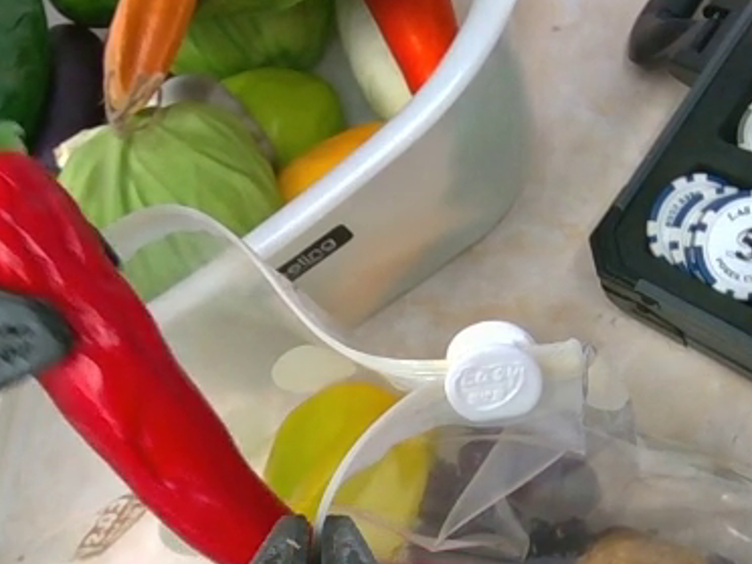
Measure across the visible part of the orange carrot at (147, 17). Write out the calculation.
Physical size ≈ 2.6 cm
Edges: (116, 9), (187, 27)
Apparent size = sqrt((187 - 116)^2 + (27 - 9)^2) = 73 px
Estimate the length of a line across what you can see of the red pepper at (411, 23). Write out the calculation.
Physical size ≈ 3.0 cm
Edges: (384, 38), (451, 3)
Apparent size = sqrt((451 - 384)^2 + (38 - 3)^2) = 76 px
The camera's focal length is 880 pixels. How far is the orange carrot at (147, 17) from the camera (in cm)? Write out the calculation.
Depth = focal length * physical size / apparent size = 880 * 2.6 / 73 = 31.3 cm
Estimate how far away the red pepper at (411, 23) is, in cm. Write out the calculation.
Depth = focal length * physical size / apparent size = 880 * 3.0 / 76 = 34.7 cm
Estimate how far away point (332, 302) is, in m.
0.383
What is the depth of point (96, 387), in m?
0.171
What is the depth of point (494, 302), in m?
0.412
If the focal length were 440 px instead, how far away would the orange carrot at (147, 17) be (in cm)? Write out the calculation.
Depth = focal length * physical size / apparent size = 440 * 2.6 / 73 = 15.7 cm
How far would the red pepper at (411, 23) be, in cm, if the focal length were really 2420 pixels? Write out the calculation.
Depth = focal length * physical size / apparent size = 2420 * 3.0 / 76 = 95.5 cm
